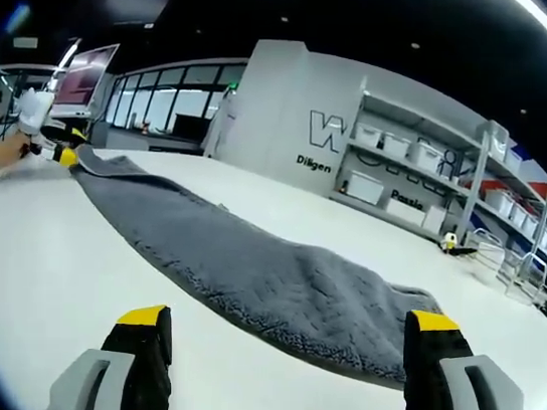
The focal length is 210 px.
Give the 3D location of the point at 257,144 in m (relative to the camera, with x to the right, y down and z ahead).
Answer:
(-0.212, -0.815, 2.784)

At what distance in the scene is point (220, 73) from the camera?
359.6 centimetres

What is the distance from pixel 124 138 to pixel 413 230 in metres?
3.53

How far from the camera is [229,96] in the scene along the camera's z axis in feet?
8.45

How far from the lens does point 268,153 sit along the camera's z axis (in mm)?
2797

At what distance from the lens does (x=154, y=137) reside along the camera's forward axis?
2.09 metres

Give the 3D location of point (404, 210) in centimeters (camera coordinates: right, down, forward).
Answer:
(136.6, 4.5, 193.5)

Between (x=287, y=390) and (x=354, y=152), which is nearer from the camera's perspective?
(x=287, y=390)

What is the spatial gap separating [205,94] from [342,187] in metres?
3.31

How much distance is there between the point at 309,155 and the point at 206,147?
131.6 cm

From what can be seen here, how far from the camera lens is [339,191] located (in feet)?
7.24

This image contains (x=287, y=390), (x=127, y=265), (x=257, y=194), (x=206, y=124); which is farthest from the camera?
(x=206, y=124)

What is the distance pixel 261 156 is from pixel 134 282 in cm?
276.2

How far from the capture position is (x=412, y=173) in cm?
220.5

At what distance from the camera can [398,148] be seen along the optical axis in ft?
6.09

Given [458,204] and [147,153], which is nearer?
[147,153]

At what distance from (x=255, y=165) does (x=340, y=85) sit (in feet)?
5.20

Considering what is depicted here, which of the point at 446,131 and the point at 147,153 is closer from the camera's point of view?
the point at 147,153

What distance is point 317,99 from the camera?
2540mm

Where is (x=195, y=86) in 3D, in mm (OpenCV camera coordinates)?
(-1672, -2516, 3823)

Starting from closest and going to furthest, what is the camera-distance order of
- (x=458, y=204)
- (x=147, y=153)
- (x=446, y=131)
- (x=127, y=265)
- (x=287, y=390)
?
1. (x=287, y=390)
2. (x=127, y=265)
3. (x=147, y=153)
4. (x=446, y=131)
5. (x=458, y=204)

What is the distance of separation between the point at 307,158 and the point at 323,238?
2395 mm

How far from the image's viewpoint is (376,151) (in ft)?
6.20
